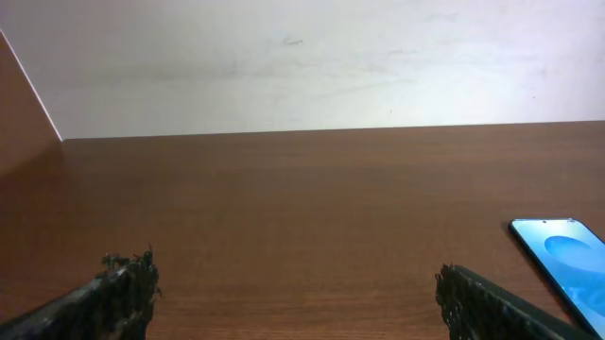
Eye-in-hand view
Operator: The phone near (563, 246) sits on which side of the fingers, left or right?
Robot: Pretty sure it's right.
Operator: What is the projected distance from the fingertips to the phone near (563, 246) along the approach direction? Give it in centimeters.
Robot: It's 18 cm.
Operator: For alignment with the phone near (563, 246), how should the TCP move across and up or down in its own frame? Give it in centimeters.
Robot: It's 27 cm right and 14 cm down.
